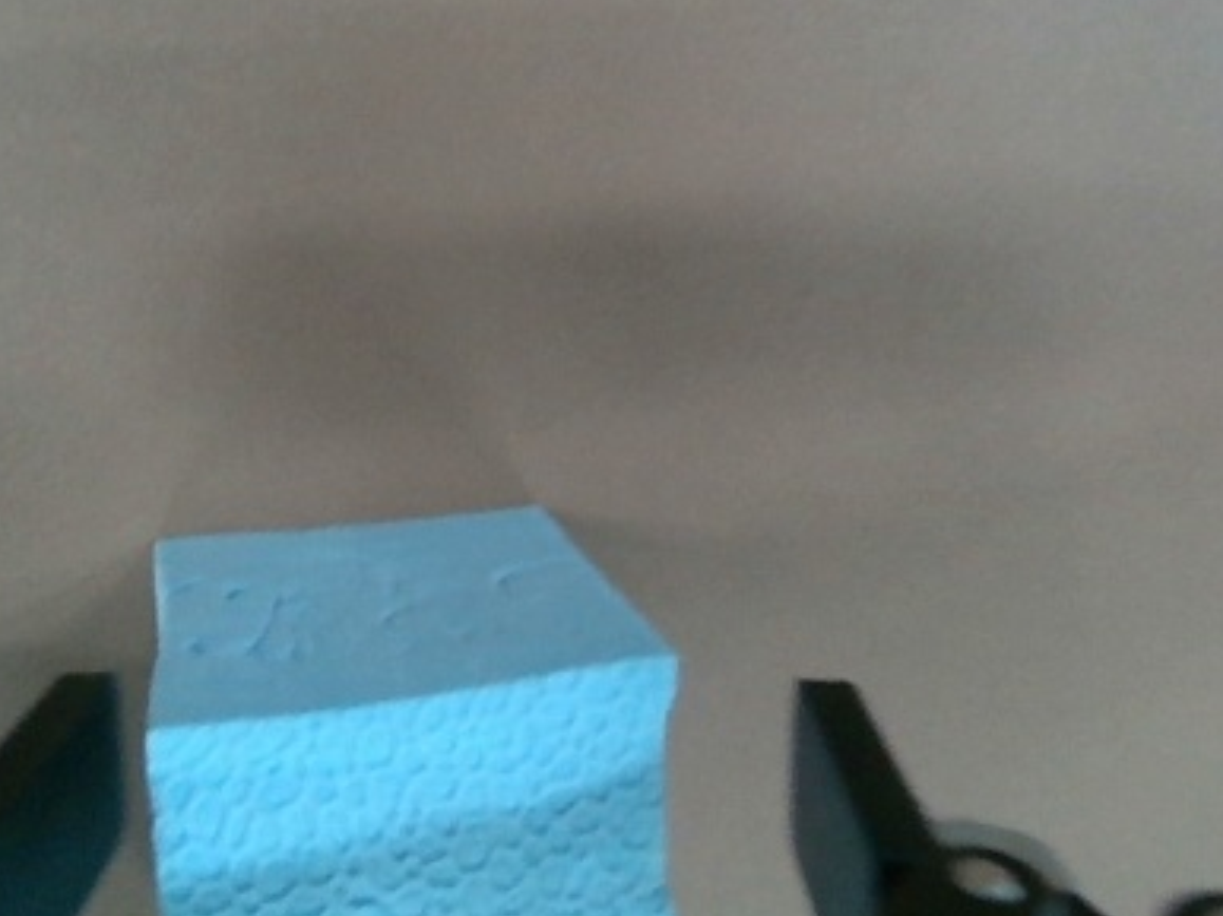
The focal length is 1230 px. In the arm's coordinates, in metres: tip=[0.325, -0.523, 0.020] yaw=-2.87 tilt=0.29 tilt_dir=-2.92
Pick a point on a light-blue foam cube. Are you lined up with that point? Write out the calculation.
Light-blue foam cube: pixel (416, 790)
Spot straight below the gripper: (455, 757)
Gap right in the image ≈ -0.012 m
Gap up in the image ≈ 0.014 m (as if seen from straight overhead; perspective puts the point's pixel below the landing spot)
Image right, in the arm's axes = (cos(yaw), sin(yaw)) = (cos(-2.87), sin(-2.87)) = (-0.963, -0.268)
Image up, in the arm's axes = (-sin(yaw), cos(yaw)) = (0.268, -0.963)
Move = gap right × image right + gap up × image up = -0.012 × (-0.963, -0.268) + 0.014 × (0.268, -0.963) = (0.015, -0.010) m
New position = tip + move = (0.325, -0.523) + (0.015, -0.010) = (0.340, -0.533) m
Distance to move = √(0.015² + (-0.010)²) = 0.018 m
Lined up (within 0.02 m)? 0.018 < 0.02, so yes
